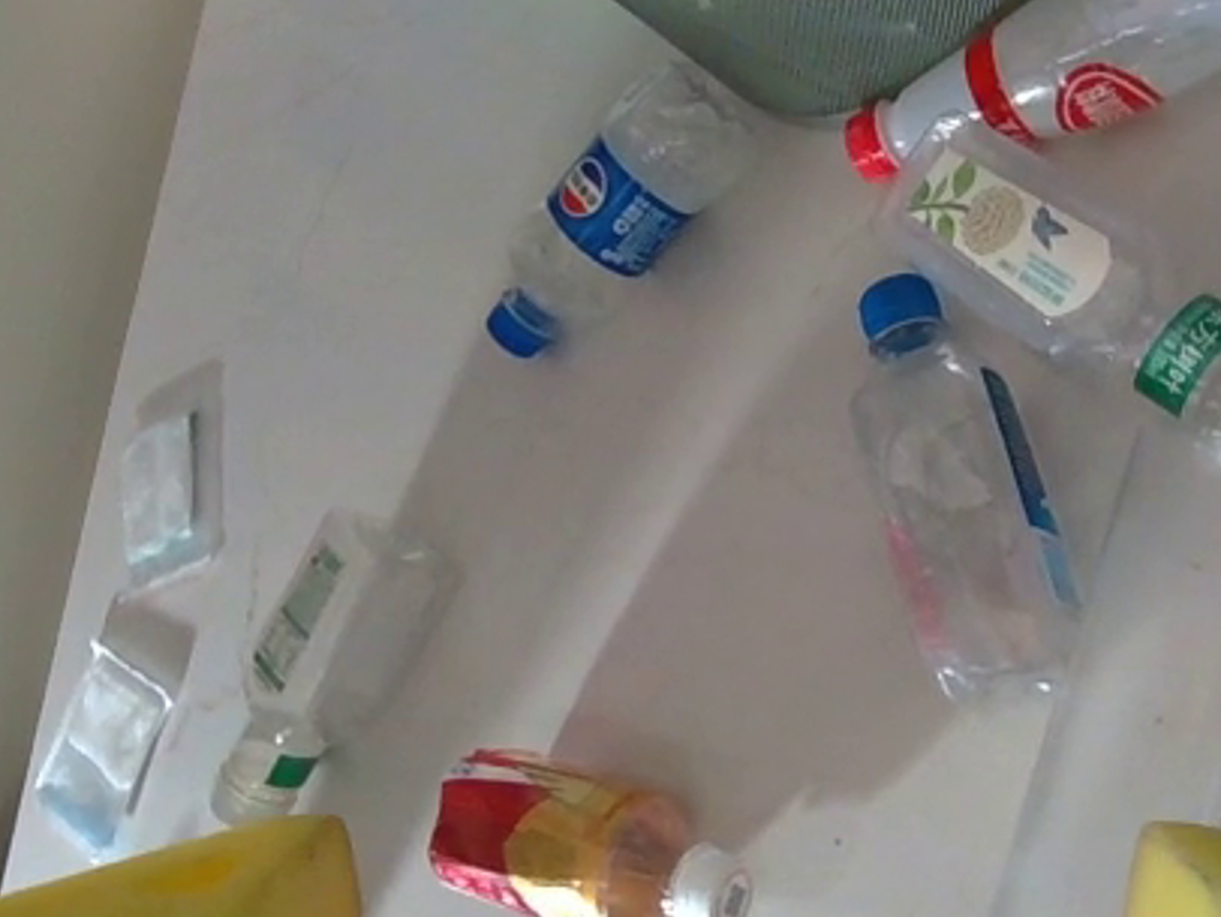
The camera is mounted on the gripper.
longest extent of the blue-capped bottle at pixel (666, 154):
16.1 centimetres
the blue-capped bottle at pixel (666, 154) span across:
5.5 centimetres
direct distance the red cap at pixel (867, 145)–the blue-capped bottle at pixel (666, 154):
8.8 centimetres
